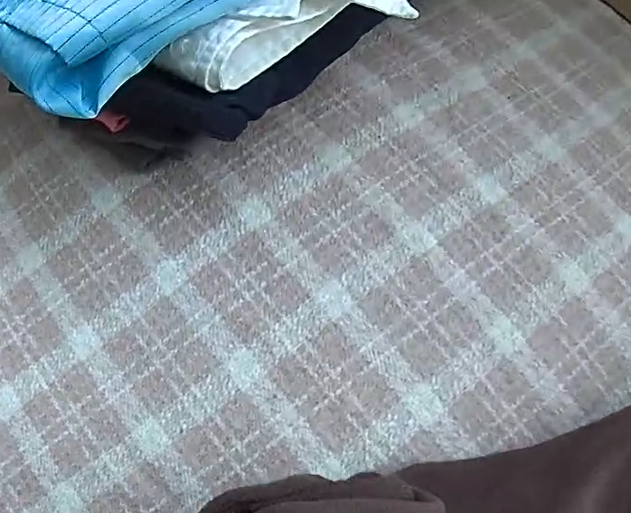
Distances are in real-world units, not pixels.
Any idea how far the point at x=92, y=457 is from the point at x=467, y=501? Roughly is fine.
Answer: Roughly 5 inches.
Give the depth of the point at x=19, y=506 relative to the camera. Roughly is fine.
Answer: Roughly 6 inches from the viewpoint.
Which one's nearer, the point at x=531, y=261 or the point at x=92, y=457?
Answer: The point at x=92, y=457 is the nearer one.
Which is closer to where the photo was taken from, the point at x=155, y=256 or the point at x=467, y=501?
Answer: the point at x=467, y=501
camera to the point at x=494, y=259 distance pls
Roughly is fine.
Answer: Depth: 8 inches.
Estimate how far from the lens the point at x=80, y=384 is. Roughly is fine.
Answer: 7 inches from the camera.
